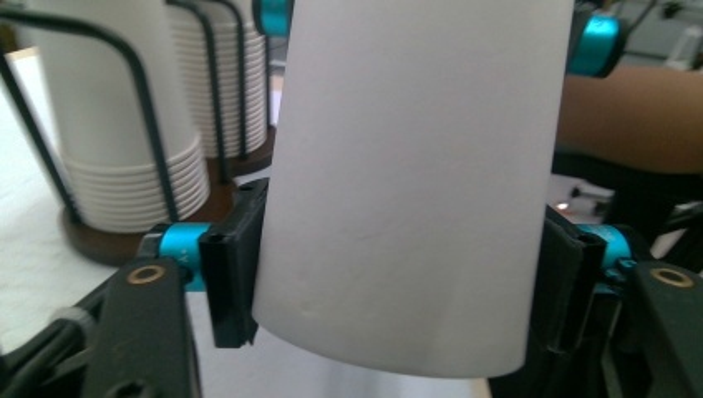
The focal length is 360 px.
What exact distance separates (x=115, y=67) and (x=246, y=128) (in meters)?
0.123

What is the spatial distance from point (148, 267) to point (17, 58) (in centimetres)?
56.5

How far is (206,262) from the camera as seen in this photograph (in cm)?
7.5

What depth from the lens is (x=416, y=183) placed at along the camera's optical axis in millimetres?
68

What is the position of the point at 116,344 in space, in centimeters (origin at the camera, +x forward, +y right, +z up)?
(5.2, -3.4, -2.1)

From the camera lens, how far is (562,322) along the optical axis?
3.05 inches

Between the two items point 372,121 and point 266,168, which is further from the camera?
point 266,168

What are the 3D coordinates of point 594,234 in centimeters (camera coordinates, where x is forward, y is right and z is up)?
(7.7, 5.2, -0.8)

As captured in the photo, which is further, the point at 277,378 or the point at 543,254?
the point at 277,378

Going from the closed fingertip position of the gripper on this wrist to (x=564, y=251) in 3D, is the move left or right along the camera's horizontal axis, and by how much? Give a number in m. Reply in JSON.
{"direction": "right", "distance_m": 0.036}

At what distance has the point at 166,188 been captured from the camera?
18.6 centimetres

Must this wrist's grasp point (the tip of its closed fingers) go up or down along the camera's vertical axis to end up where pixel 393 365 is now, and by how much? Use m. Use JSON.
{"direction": "down", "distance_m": 0.025}

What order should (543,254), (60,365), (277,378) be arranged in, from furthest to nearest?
(277,378), (543,254), (60,365)

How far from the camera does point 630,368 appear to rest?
65mm

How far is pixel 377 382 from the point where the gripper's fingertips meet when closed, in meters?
0.098

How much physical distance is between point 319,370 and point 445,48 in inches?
6.14

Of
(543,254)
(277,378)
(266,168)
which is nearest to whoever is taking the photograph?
(543,254)

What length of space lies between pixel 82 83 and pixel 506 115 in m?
0.186

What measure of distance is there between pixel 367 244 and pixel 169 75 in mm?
169

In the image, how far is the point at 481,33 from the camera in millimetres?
65

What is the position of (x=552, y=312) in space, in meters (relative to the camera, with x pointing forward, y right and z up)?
(0.079, 0.044, -0.025)

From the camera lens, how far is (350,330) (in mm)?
72

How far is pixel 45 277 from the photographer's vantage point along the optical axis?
193 mm

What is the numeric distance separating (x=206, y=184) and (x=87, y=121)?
0.265 ft

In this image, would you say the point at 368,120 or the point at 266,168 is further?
the point at 266,168

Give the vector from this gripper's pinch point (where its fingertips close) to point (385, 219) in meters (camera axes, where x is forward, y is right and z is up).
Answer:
(-0.044, -0.003, 0.003)

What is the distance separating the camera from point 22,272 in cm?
19.5
